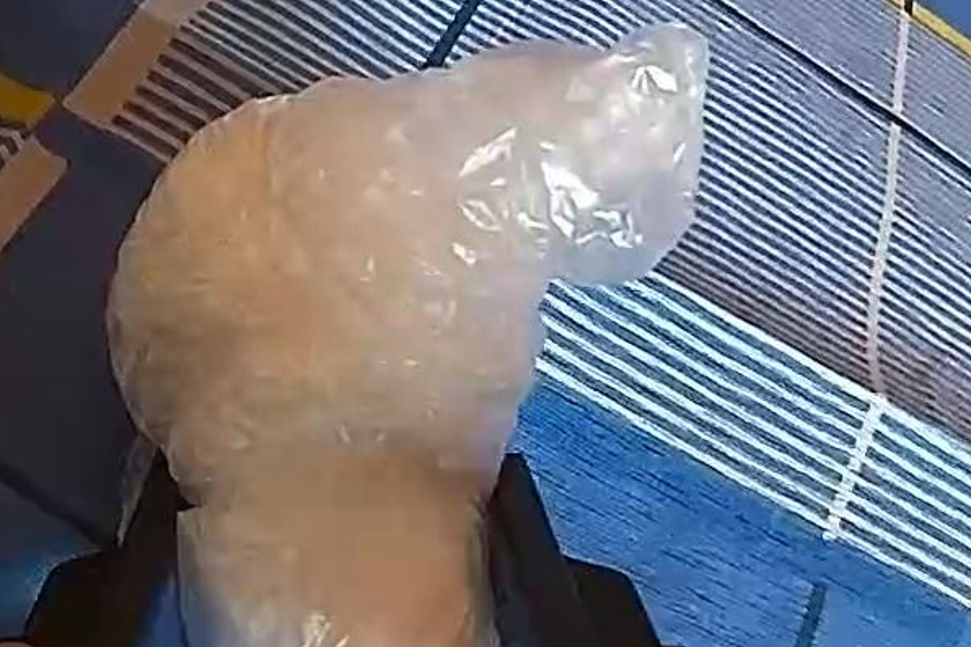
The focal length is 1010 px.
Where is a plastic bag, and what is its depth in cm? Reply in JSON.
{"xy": [360, 281], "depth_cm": 9.4}
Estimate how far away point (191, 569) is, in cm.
9.3
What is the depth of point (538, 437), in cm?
13.6
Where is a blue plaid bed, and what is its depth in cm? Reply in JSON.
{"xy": [849, 118], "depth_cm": 19.0}
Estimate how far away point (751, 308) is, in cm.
15.7
